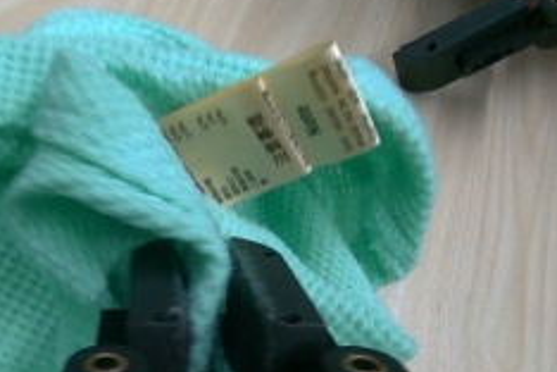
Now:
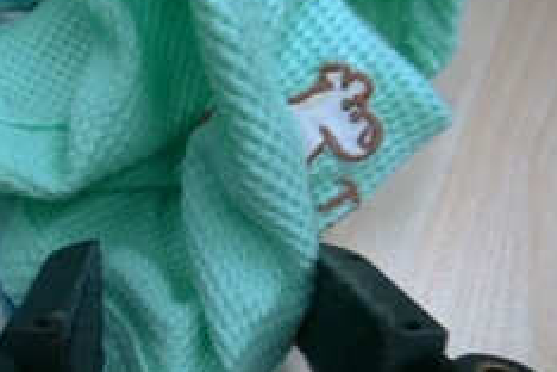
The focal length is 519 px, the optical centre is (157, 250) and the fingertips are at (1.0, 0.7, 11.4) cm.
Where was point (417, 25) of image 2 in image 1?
[382, 234]
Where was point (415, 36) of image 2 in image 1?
[379, 244]
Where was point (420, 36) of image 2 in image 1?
[384, 246]
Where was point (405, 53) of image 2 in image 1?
[369, 259]
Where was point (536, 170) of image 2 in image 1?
[470, 344]
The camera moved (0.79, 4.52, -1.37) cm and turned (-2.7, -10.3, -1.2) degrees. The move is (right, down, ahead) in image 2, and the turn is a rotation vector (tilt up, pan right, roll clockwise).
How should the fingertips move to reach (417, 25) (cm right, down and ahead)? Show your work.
In image 1: (382, 234)
Lens distortion: small
Corrected for the turn = (382, 234) rotated by (2.7, 10.3, 1.2) degrees = (505, 213)
Parallax in y = 213 - 25 = 188 px
Pixels from centre = 213 - 250 = -37 px
Depth = (focal length · move down - pixels from centre · move ahead) / parallax = (519 · 4.52 - (-37) · (-1.37)) / 188 = (2345.88 - 50.69) / 188 = 2295.19 / 188 = 12.2 cm
Right of the camera = (x - centre x) · depth / focal length = (417 - 157) · 12.2 / 519 = 6.1 cm
Down from the camera = (y - centre y) · depth / focal length = (25 - 250) · 12.2 / 519 = -5.3 cm
From the fingertips = (right, down, depth) - fingertips = (6.1, -5.3, 12.2) - (1.0, 0.7, 11.4) = (5.1, -6.0, 0.8) cm
Between the fingers? no
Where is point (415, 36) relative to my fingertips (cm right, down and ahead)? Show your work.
In image 1: (379, 244)
Lens distortion: small
Corrected for the turn = (379, 244) rotated by (2.7, 10.3, 1.2) degrees = (501, 224)
Parallax in y = 224 - 36 = 188 px
Pixels from centre = 224 - 250 = -26 px
Depth = (focal length · move down - pixels from centre · move ahead) / parallax = (519 · 4.52 - (-26) · (-1.37)) / 188 = (2345.88 - 35.62) / 188 = 2310.26 / 188 = 12.3 cm
Right of the camera = (x - centre x) · depth / focal length = (415 - 157) · 12.3 / 519 = 6.1 cm
Down from the camera = (y - centre y) · depth / focal length = (36 - 250) · 12.3 / 519 = -5.1 cm
From the fingertips = (right, down, depth) - fingertips = (6.1, -5.1, 12.3) - (1.0, 0.7, 11.4) = (5.1, -5.8, 0.9) cm
Between the fingers? no
